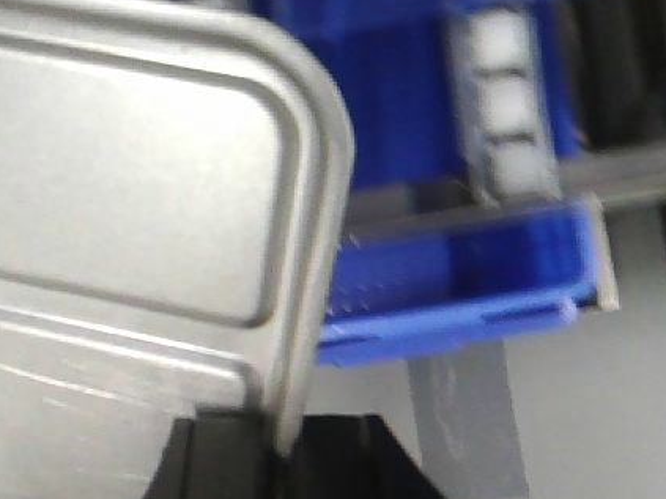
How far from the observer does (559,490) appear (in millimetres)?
962

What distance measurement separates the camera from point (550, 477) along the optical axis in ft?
3.155

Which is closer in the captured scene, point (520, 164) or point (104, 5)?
point (104, 5)

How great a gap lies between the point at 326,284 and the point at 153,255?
2.9cm

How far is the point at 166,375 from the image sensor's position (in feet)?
0.420

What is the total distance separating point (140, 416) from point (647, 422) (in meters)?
0.948

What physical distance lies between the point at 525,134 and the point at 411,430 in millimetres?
837

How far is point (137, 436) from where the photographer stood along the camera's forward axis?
0.133m

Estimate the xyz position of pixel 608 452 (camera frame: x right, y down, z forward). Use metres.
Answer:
(0.327, 0.243, 0.964)

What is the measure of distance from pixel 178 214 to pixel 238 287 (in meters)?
0.016

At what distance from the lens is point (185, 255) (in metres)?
0.128

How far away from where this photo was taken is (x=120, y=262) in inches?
5.02

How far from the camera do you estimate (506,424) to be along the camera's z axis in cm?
115.3

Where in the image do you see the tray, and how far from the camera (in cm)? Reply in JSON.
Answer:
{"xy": [35, 191], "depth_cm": 12.6}

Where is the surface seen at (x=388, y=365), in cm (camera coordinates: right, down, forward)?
(8.0, 17.2, 115.4)

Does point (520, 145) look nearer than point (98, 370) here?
No

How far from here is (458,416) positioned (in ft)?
3.822

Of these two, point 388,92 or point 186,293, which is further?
point 388,92
